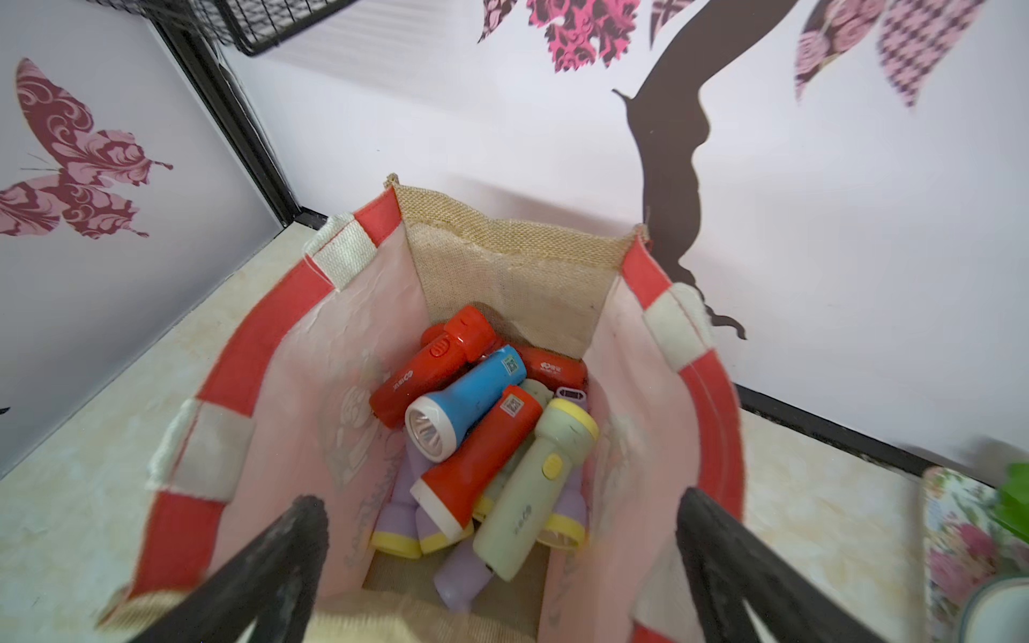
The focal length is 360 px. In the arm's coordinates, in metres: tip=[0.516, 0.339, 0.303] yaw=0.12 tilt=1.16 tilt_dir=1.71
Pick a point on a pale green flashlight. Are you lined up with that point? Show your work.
Pale green flashlight: pixel (535, 483)
Going straight down, the gripper lands at: (513, 594)
Offset right in the picture ≈ 0.017 m
Offset up in the picture ≈ 0.054 m
Picture right, in the arm's axes = (cos(yaw), sin(yaw)) = (cos(0.12), sin(0.12)) = (0.993, 0.120)
Picture up, in the arm's axes = (-sin(yaw), cos(yaw)) = (-0.120, 0.993)
Move = offset right · picture right + offset up · picture up = 0.017 · (0.993, 0.120) + 0.054 · (-0.120, 0.993) = (0.010, 0.056) m
New position = tip + move = (0.516, 0.339) + (0.010, 0.056) = (0.526, 0.395) m
Length of the move = √(0.010² + 0.056²) = 0.057 m
Lined up (within 0.02 m)? 0.057 ≥ 0.02, so no
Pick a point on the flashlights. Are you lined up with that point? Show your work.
Flashlights: pixel (479, 440)
Going straight down, the gripper lands at: (513, 594)
Offset right in the picture ≈ -0.025 m
Offset up in the picture ≈ 0.087 m
Picture right, in the arm's axes = (cos(yaw), sin(yaw)) = (cos(0.12), sin(0.12)) = (0.993, 0.120)
Picture up, in the arm's axes = (-sin(yaw), cos(yaw)) = (-0.120, 0.993)
Move = offset right · picture right + offset up · picture up = -0.025 · (0.993, 0.120) + 0.087 · (-0.120, 0.993) = (-0.035, 0.083) m
New position = tip + move = (0.516, 0.339) + (-0.035, 0.083) = (0.481, 0.422) m
Length of the move = √((-0.035)² + 0.083²) = 0.090 m
Lined up (within 0.02 m)? 0.090 ≥ 0.02, so no
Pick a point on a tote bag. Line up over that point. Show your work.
Tote bag: pixel (513, 267)
Going straight down, the gripper lands at: (513, 594)
Offset right in the picture ≈ 0.002 m
Offset up in the picture ≈ 0.171 m
Picture right, in the arm's axes = (cos(yaw), sin(yaw)) = (cos(0.12), sin(0.12)) = (0.993, 0.120)
Picture up, in the arm's axes = (-sin(yaw), cos(yaw)) = (-0.120, 0.993)
Move = offset right · picture right + offset up · picture up = 0.002 · (0.993, 0.120) + 0.171 · (-0.120, 0.993) = (-0.019, 0.170) m
New position = tip + move = (0.516, 0.339) + (-0.019, 0.170) = (0.497, 0.509) m
Length of the move = √((-0.019)² + 0.170²) = 0.171 m
Lined up to begin with (within 0.02 m)? 0.171 ≥ 0.02, so no
